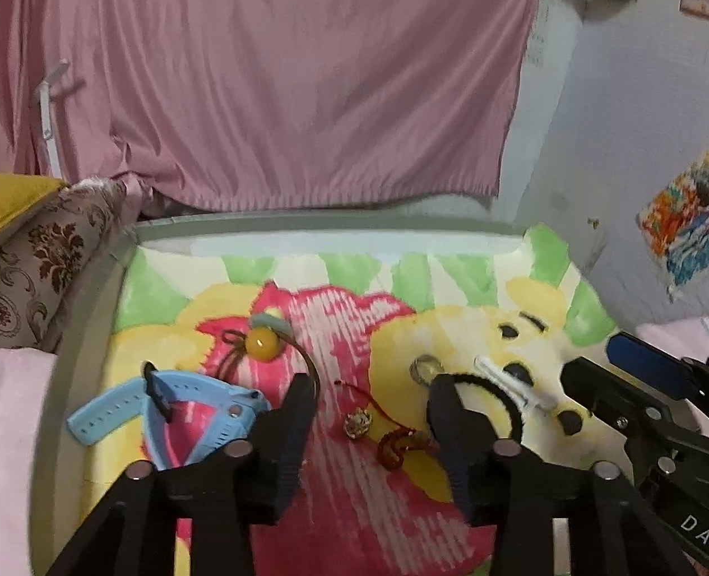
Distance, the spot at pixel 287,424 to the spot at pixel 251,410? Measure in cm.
Approx. 3.0 cm
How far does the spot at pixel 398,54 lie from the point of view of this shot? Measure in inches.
Approx. 32.5 in
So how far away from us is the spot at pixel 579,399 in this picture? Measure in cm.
Approx. 11.8 cm
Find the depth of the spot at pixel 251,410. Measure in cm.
Approx. 11.2 cm
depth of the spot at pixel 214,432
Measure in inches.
Approx. 4.0 in
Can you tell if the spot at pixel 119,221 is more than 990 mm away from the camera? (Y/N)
N
